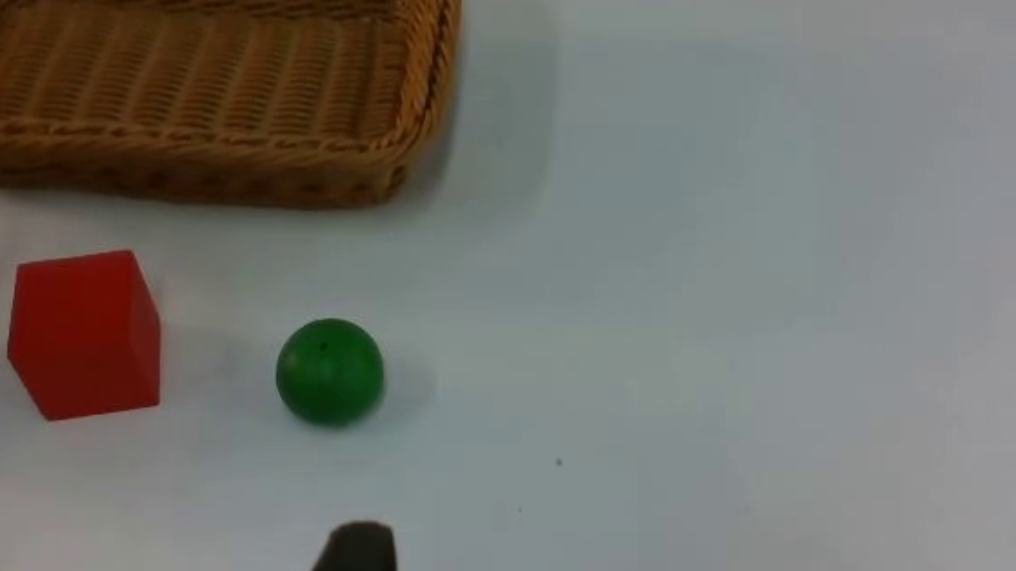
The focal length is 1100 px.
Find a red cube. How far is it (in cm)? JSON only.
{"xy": [84, 322], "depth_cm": 43.7}
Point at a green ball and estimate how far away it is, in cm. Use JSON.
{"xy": [331, 373], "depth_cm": 43.7}
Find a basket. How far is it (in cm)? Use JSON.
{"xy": [202, 51], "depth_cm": 60.4}
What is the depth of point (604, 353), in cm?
47.6
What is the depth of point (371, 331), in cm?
49.0
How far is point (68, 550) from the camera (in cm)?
43.1
